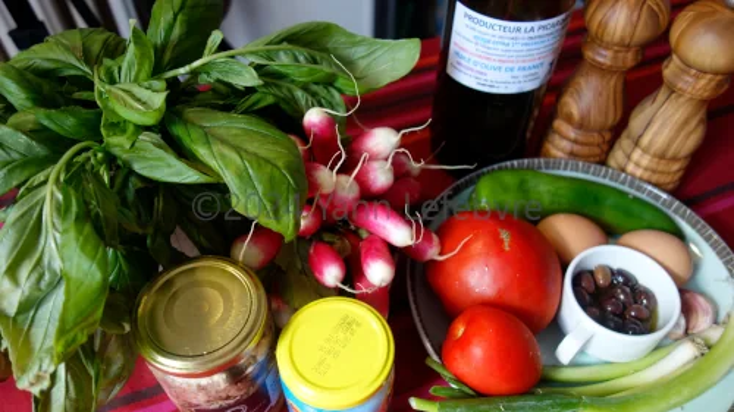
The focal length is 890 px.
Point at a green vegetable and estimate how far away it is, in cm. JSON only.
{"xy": [568, 200], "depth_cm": 65.2}
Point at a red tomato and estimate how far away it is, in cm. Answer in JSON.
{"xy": [496, 269], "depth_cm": 57.6}
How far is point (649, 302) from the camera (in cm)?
59.5
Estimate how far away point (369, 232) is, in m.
0.580
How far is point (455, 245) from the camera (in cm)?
59.3
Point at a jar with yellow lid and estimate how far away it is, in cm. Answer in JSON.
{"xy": [210, 337], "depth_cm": 49.3}
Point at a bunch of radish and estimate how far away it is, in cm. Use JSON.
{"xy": [353, 211], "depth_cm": 57.1}
